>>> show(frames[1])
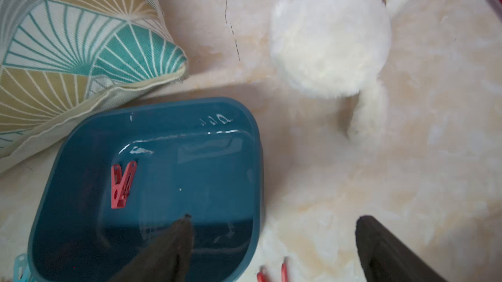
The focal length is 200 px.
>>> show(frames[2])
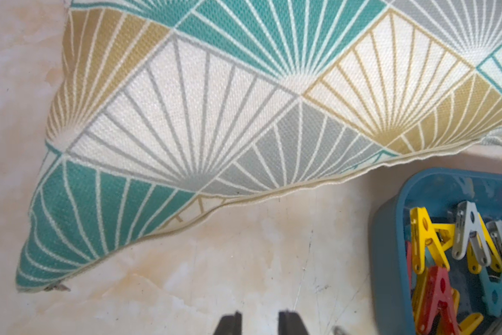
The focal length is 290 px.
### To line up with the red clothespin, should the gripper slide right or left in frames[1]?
left

